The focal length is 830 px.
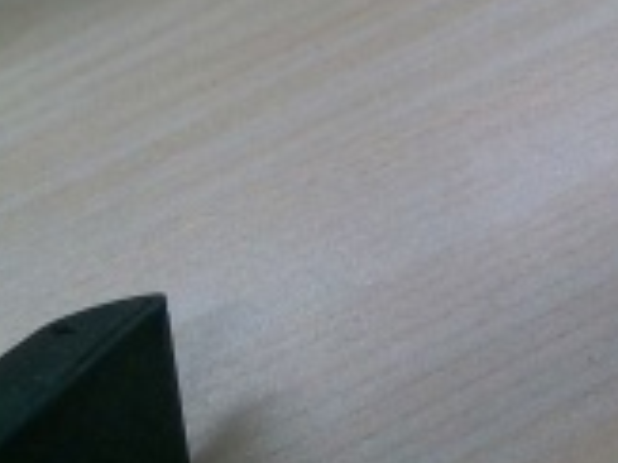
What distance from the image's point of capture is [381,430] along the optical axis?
0.474 feet

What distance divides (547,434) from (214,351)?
0.208 ft

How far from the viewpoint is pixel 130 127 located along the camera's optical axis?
7.45 inches

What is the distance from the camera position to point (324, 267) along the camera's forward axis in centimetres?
16.3

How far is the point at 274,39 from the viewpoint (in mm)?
194

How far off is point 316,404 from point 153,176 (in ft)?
0.202

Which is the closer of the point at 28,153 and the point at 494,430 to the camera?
the point at 494,430

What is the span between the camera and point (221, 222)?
0.173 meters

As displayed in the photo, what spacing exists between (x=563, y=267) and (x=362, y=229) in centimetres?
4.0

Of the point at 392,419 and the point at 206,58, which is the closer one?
the point at 392,419

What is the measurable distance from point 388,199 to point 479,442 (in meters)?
0.053

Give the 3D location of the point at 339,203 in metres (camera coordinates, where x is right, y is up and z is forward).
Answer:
(0.007, 0.006, 0.169)

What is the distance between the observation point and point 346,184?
171mm

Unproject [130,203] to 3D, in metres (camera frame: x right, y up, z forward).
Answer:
(-0.034, 0.005, 0.179)

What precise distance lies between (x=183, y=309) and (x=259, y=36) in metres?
0.067

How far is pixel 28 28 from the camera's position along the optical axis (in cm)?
21.0

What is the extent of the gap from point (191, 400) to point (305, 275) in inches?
1.21

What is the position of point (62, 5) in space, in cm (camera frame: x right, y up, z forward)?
(-5.5, 5.1, 21.1)

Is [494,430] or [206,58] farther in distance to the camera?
[206,58]

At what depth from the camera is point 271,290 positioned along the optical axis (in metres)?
0.163

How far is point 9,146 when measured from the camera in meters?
0.193
